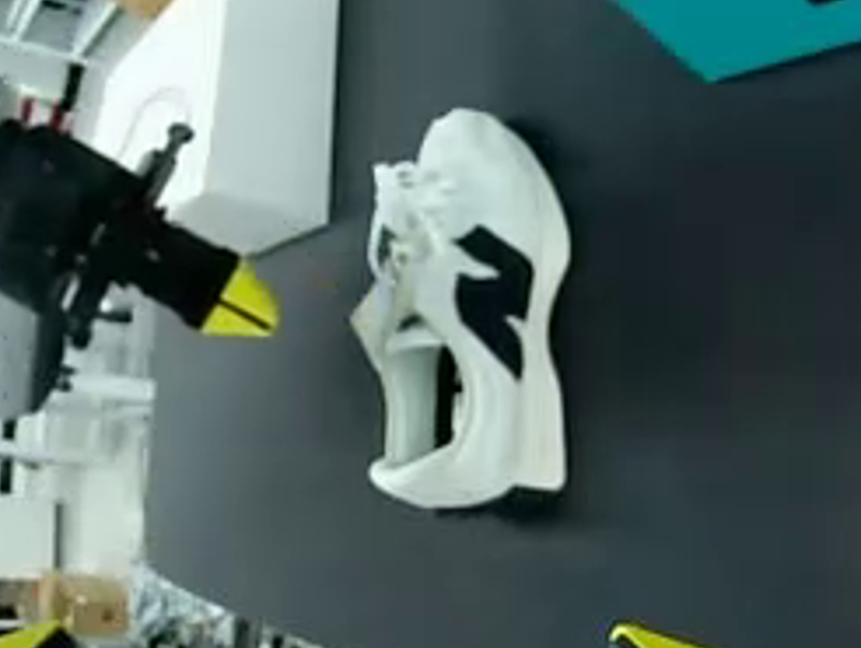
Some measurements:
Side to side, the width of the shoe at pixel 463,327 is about 134 mm.
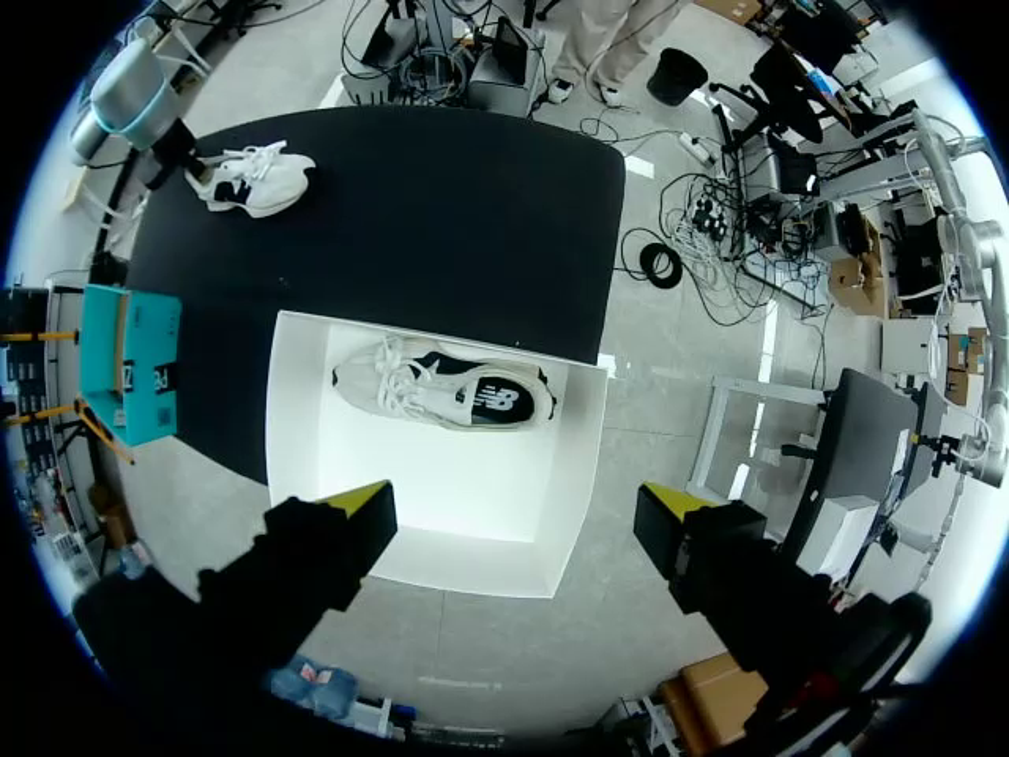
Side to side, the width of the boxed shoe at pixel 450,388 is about 82 mm.
